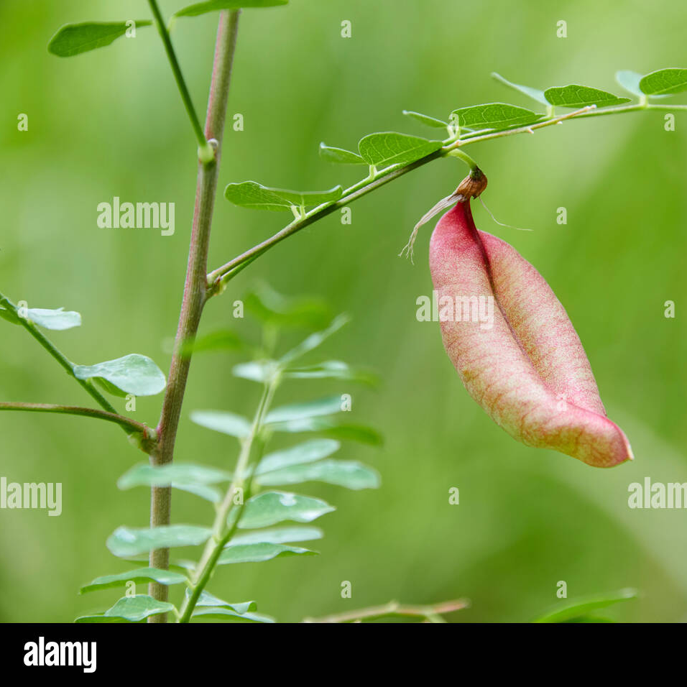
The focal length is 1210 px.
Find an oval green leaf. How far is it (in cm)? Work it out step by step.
Position in the image: (325, 475)
Endpoints: (256, 478), (379, 475)
Size in the image = √((379 − 256)² + (478 − 475)²) = 123 px
True size ≈ 2.2 cm
Depth = focal length × true size ÷ size in the image = 1210 × 2.2 ÷ 123 = 21.6 cm
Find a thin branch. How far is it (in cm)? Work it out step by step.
Position in the image: (194, 280)
Endpoints: (152, 617), (231, 9)
Size in the image = √((231 − 152)² + (617 − 9)²) = 613 px
True size ≈ 12.5 cm
Depth = focal length × true size ÷ size in the image = 1210 × 12.5 ÷ 613 = 24.7 cm
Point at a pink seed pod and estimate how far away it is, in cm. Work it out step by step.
Position in the image: (517, 344)
Endpoints: (438, 223), (595, 466)
Size in the image = √((595 − 438)² + (466 − 223)²) = 289 px
True size ≈ 6.1 cm
Depth = focal length × true size ÷ size in the image = 1210 × 6.1 ÷ 289 = 25.5 cm
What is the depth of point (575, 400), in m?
0.252
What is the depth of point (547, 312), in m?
0.263
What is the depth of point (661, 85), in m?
0.270
